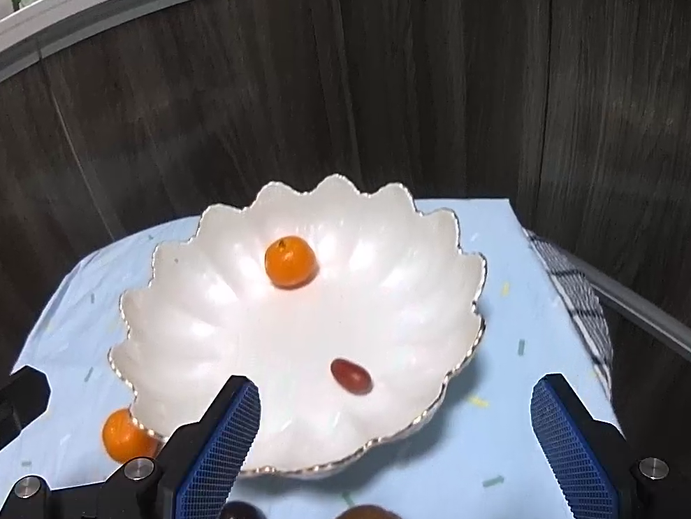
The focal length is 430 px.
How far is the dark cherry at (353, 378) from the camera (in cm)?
30.2
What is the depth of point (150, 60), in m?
0.457
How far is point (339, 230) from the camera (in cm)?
39.7
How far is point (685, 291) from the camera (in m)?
0.346
